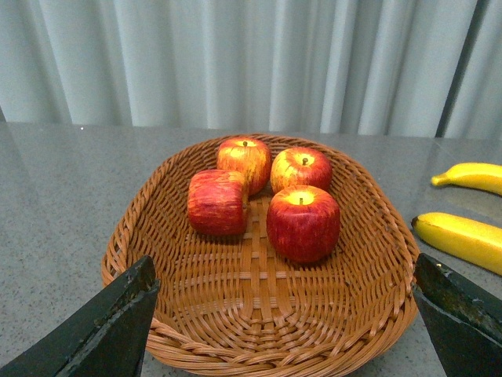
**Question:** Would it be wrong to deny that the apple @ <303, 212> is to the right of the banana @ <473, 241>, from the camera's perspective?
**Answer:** no

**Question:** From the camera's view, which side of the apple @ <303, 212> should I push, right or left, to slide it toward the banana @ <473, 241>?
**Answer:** left

